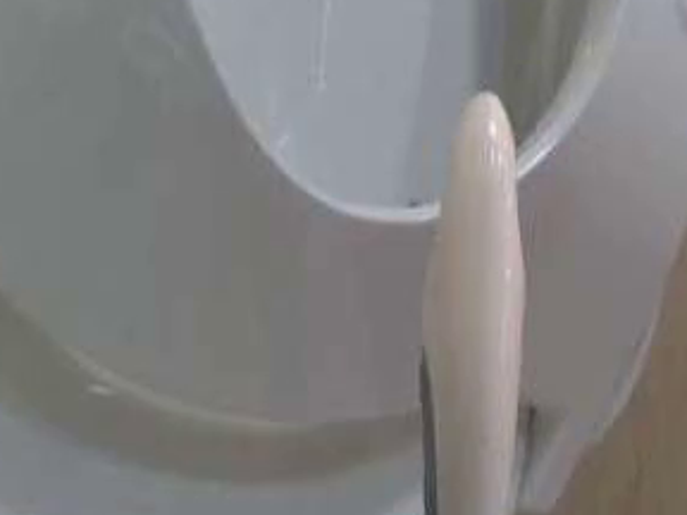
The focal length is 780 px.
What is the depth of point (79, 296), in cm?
23.3
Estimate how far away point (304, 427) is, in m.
0.321
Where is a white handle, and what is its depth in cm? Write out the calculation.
Position in the image: (473, 294)
Edge pixels: (428, 370), (518, 370)
Span in pixels = 518 - 428 = 90 px
Actual span ≈ 2.0 cm
Distance = focal length * actual span / span in pixels = 780 * 2.0 / 90 = 17.3 cm
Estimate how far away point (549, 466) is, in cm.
38.3
